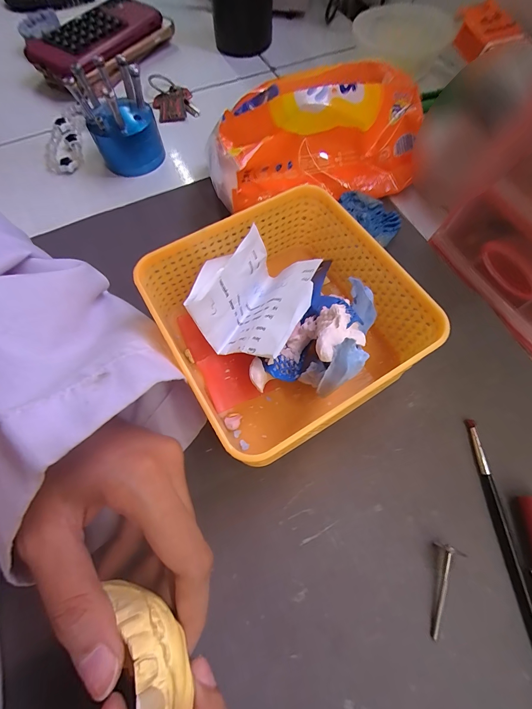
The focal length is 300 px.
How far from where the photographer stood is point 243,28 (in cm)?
36.8

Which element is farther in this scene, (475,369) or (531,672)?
(475,369)

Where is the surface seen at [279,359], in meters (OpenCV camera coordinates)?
(0.008, 0.003, 0.178)

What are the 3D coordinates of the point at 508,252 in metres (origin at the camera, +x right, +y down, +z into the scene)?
(0.163, -0.069, 0.204)

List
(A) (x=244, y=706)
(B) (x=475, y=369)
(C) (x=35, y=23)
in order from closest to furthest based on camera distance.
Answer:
(A) (x=244, y=706), (B) (x=475, y=369), (C) (x=35, y=23)

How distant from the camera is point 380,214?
0.815 ft

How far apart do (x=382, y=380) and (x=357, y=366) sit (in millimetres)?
13

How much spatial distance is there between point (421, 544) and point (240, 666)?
113 mm

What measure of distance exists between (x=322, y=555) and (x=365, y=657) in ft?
0.155

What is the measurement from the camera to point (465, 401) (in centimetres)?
20.3

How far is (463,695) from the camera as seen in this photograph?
146 mm

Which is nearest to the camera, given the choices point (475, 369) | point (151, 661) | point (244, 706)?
point (151, 661)

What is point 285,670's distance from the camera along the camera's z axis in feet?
0.495

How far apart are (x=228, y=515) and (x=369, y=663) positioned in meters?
0.099

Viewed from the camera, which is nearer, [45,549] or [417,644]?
[45,549]

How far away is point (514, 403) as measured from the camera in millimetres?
203

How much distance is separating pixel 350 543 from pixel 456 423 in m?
0.101

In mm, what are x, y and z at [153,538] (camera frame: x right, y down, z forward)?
(-44, 73, 120)

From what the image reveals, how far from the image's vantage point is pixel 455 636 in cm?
15.6

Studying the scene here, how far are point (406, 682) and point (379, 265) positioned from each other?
0.216 metres

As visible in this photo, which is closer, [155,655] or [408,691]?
[155,655]

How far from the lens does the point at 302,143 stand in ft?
0.774

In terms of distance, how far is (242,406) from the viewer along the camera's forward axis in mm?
192
